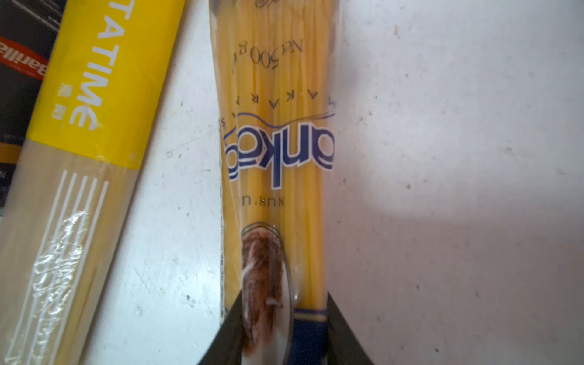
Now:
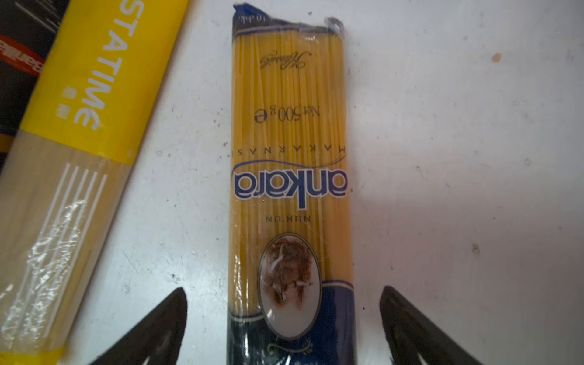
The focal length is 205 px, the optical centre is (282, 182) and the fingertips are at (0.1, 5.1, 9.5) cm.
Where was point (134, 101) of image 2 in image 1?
[134, 94]
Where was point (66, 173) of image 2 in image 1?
[63, 181]
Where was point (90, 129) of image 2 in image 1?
[87, 129]
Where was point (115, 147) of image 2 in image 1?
[116, 149]
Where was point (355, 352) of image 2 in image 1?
out of view
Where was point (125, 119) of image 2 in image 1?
[125, 116]
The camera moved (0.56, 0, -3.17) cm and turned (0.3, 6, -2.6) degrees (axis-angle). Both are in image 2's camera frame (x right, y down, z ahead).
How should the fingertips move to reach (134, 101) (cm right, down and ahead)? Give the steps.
In image 1: (134, 94)
Lens distortion: small
Without the rotation = (134, 94) rotated by (-0.3, -6, 2.6) degrees = (104, 80)
Shift in x = 104 - 134 = -30 px
Pixels from centre = 104 - 282 = -178 px
Depth = (focal length * move right - pixels from centre * move ahead) / shift = (205 * 0.56 - (-178) * (-3.17)) / (-30) = (114.8 - 564.26) / (-30) = -449.46 / (-30) = 15.0 cm
Right of the camera ~ -10.9 cm
Down from the camera ~ -5.5 cm
From the fingertips = (right, down, depth) - fingertips = (-10.9, -5.5, 15.0) - (0.1, 5.1, 9.5) = (-11.0, -10.6, 5.5) cm
Would the fingertips close on that exact spot? no
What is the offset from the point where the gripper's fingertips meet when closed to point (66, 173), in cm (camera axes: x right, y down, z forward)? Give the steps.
In image 1: (63, 181)
Lens distortion: small
Without the rotation = (63, 181) rotated by (-0.3, -6, 2.6) degrees = (11, 170)
Shift in x = 11 - 66 = -55 px
Pixels from centre = 11 - 282 = -271 px
Depth = (focal length * move right - pixels from centre * move ahead) / shift = (205 * 0.56 - (-271) * (-3.17)) / (-55) = (114.8 - 859.07) / (-55) = -744.27 / (-55) = 13.5 cm
Right of the camera = (x - centre x) * depth / focal length = (66 - 282) * 13.5 / 205 = -14.2 cm
Down from the camera = (y - centre y) * depth / focal length = (173 - 182) * 13.5 / 205 = -0.6 cm
From the fingertips = (right, down, depth) - fingertips = (-14.2, -0.6, 13.5) - (0.1, 5.1, 9.5) = (-14.3, -5.7, 4.0) cm
Would the fingertips close on that exact spot? no
